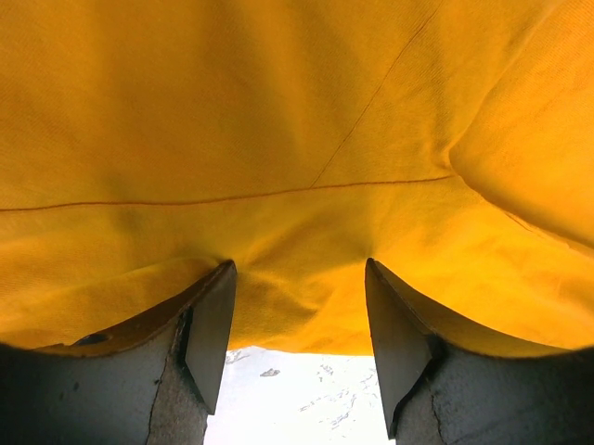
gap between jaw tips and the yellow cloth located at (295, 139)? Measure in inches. 2.1
